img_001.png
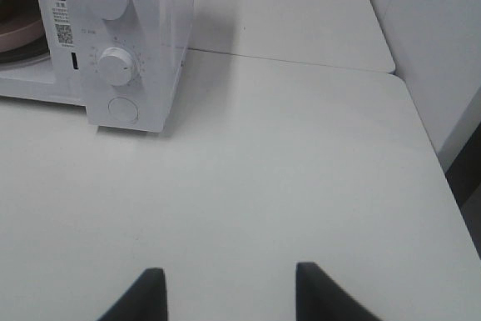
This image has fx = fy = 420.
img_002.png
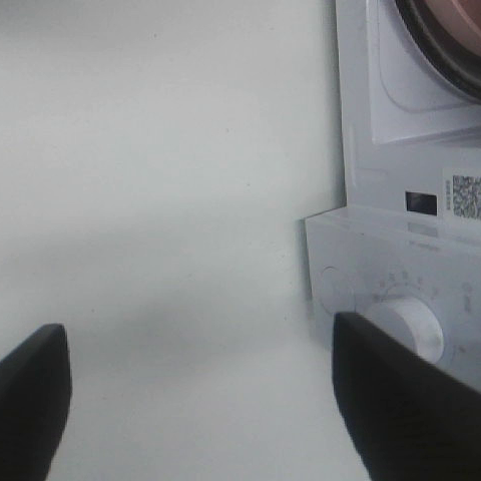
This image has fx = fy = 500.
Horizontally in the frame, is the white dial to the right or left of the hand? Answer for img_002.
Right.
